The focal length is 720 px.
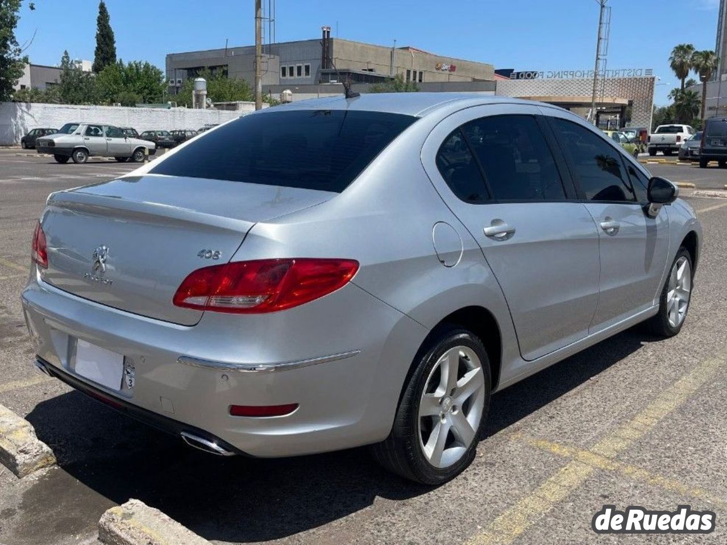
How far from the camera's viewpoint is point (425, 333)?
9.39ft

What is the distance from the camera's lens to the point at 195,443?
262 cm

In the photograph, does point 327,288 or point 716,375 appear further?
point 716,375

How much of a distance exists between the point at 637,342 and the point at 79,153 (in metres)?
27.7

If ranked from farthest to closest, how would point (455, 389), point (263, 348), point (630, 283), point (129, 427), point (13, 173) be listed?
point (13, 173) > point (630, 283) > point (129, 427) > point (455, 389) > point (263, 348)

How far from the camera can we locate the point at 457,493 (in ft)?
10.3

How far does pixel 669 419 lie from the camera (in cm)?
395

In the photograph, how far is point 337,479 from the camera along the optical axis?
327cm

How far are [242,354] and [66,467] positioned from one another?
1.42 metres

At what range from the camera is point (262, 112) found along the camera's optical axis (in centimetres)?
404

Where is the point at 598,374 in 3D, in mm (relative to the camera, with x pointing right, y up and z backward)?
(1537, -668, -4683)

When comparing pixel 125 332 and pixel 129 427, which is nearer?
pixel 125 332

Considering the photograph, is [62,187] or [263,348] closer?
[263,348]

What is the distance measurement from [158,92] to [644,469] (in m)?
80.1

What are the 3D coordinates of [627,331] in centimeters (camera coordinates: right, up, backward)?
(208, -46, -563)

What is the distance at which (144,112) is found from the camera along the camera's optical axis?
47.3 metres

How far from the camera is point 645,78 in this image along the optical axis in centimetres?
6793

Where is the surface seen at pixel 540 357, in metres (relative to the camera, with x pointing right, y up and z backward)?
(0.91, -0.44, -3.70)

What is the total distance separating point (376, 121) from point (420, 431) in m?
1.44

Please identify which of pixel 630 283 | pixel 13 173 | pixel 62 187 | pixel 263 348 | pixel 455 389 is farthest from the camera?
pixel 13 173

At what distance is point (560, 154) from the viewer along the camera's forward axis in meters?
4.02

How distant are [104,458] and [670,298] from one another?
13.2 ft

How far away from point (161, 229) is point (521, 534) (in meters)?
1.84
